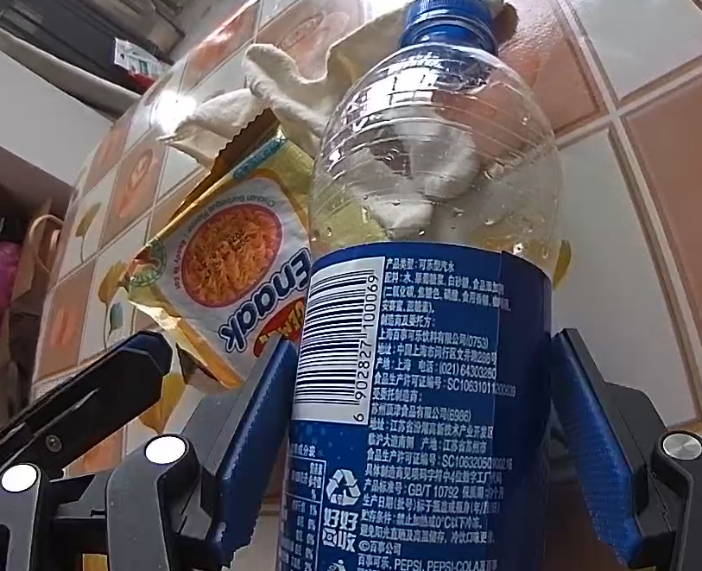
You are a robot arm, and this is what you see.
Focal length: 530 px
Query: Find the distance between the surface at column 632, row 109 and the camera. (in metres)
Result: 0.157 m.
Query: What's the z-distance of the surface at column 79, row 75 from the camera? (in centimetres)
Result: That's 139.3 cm.
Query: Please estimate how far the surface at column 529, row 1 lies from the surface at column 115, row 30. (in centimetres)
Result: My estimate is 186.5 cm.
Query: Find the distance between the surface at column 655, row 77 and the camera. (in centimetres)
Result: 15.3 cm or so.
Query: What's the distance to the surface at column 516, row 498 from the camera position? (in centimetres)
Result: Depth: 10.3 cm.
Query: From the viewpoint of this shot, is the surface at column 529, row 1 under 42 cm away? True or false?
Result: true
